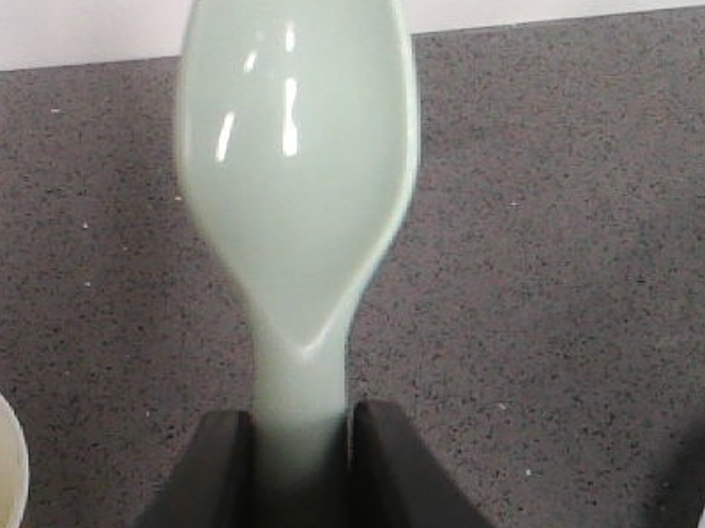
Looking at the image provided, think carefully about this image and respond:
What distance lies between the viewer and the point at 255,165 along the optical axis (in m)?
0.12

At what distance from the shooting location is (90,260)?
42.3 cm

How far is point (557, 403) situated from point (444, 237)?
10.4 centimetres

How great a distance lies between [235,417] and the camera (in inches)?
4.33

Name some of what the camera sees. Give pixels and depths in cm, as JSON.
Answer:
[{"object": "spoon", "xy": [301, 126], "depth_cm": 12.4}]

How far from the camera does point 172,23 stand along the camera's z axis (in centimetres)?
50.7

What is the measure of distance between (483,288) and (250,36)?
0.34 metres

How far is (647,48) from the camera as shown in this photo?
57.9cm

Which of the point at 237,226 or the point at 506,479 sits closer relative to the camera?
the point at 237,226

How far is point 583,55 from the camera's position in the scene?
0.56 metres

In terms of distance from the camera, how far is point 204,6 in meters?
0.12

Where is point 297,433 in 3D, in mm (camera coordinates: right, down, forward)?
(-7, 22, 111)

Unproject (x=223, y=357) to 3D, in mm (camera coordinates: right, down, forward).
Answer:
(-61, 44, 408)

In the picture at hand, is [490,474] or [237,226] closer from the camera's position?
[237,226]

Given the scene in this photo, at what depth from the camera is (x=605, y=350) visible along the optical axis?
44.9 centimetres

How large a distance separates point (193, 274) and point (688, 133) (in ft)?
1.04

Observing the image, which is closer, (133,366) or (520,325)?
(133,366)

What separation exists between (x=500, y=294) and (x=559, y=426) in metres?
0.07
